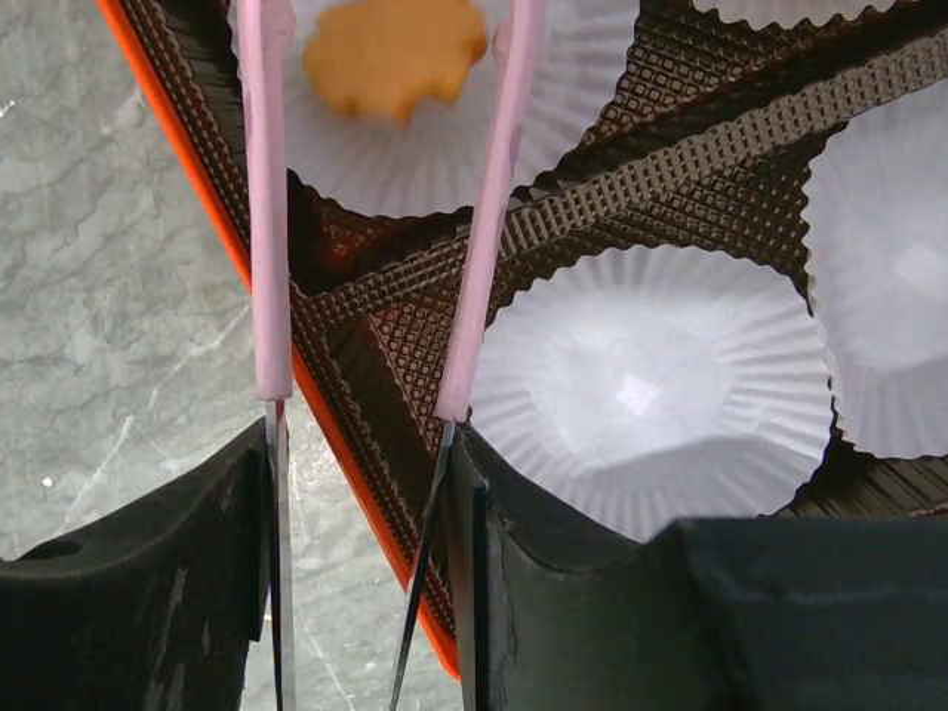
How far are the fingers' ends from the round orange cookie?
0.091 m
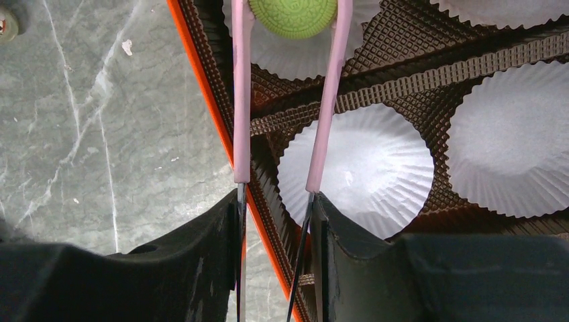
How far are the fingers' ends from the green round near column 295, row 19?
0.083 m
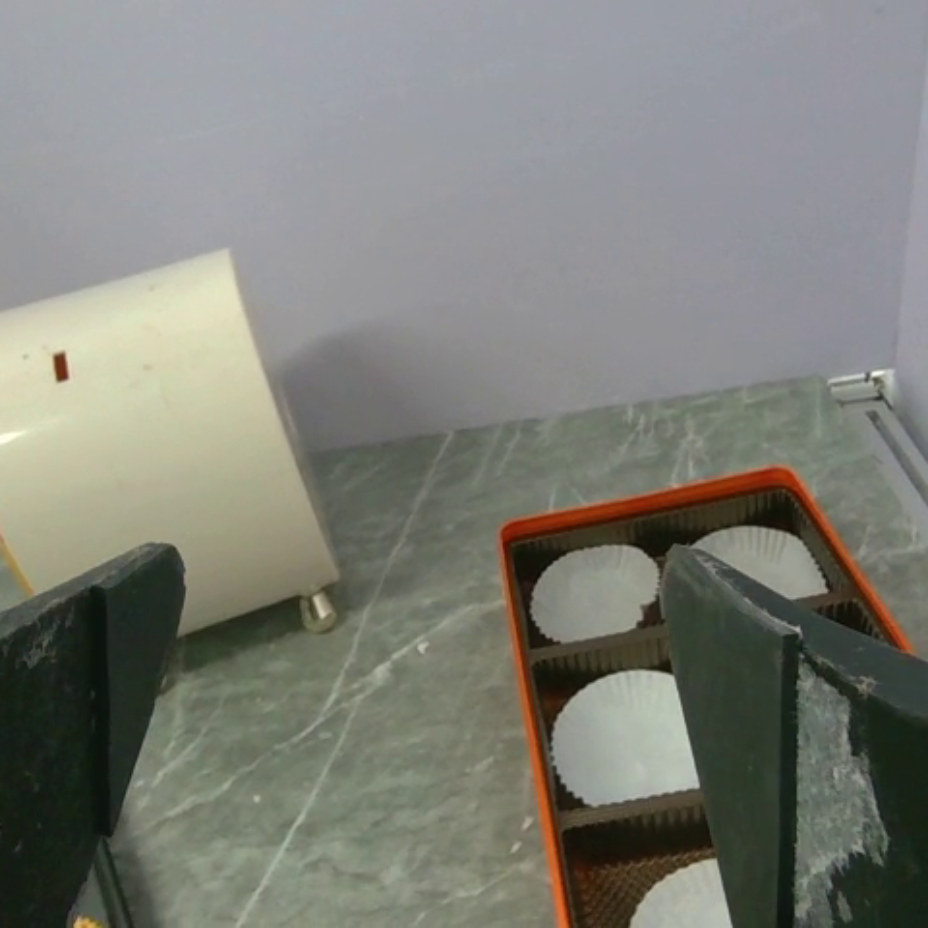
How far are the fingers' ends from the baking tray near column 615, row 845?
0.321 m
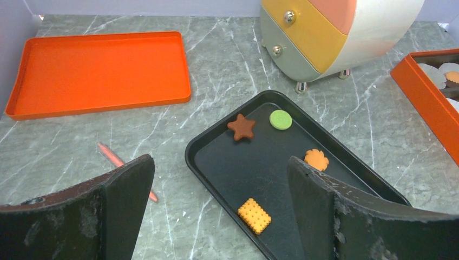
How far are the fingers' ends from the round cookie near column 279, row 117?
0.331 m
